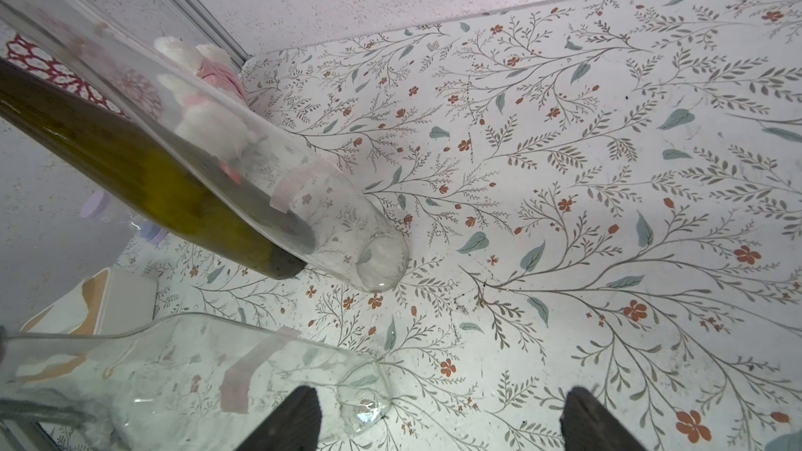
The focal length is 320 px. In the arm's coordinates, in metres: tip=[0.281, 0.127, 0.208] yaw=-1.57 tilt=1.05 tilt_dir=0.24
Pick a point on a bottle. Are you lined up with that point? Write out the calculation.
Bottle: at (89, 137)
Going straight down, the gripper lands at: (538, 422)
Gap right in the image ≈ -0.273 m
Gap up in the image ≈ 0.166 m
Image right, in the arm's axes = (cos(yaw), sin(yaw)) = (cos(-1.57), sin(-1.57)) = (0.001, -1.000)
Image up, in the arm's axes = (-sin(yaw), cos(yaw)) = (1.000, 0.001)
Move = gap right · image right + gap up · image up = -0.273 · (0.001, -1.000) + 0.166 · (1.000, 0.001) = (0.166, 0.273) m
Goal = tip + move = (0.281, 0.127) + (0.166, 0.273) = (0.447, 0.400) m
Distance to move = √(0.166² + 0.273²) = 0.320 m
Lined up (within 0.02 m)? 0.320 ≥ 0.02, so no
